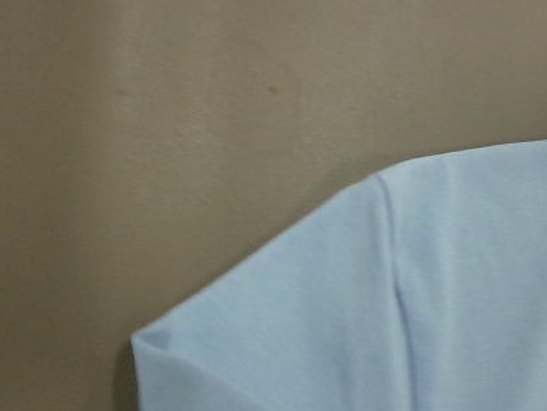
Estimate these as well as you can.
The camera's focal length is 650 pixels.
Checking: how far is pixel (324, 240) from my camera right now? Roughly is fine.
Around 25 cm.
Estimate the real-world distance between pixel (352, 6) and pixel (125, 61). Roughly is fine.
Around 11 cm.
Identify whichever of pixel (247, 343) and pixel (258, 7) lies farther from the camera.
Pixel (258, 7).
